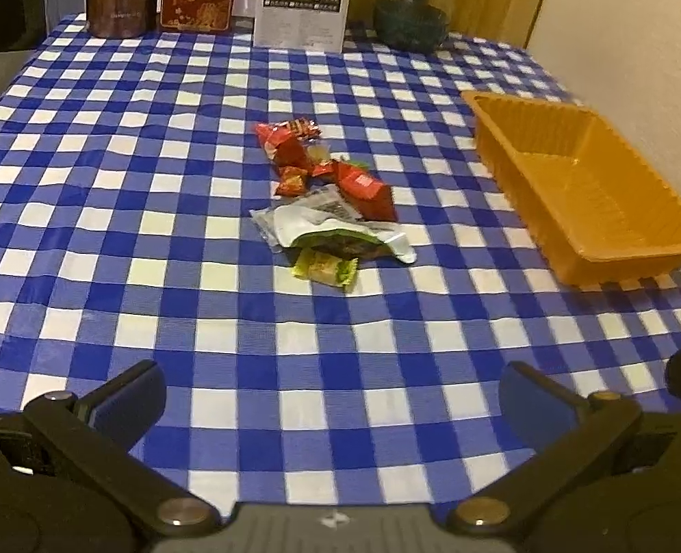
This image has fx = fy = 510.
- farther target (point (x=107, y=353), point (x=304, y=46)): point (x=304, y=46)
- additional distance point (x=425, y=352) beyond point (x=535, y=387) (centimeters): 24.4
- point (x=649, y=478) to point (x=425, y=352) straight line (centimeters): 30.0
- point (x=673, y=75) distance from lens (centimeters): 56.3
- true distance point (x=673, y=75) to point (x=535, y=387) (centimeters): 68.2
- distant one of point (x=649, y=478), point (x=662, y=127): point (x=662, y=127)
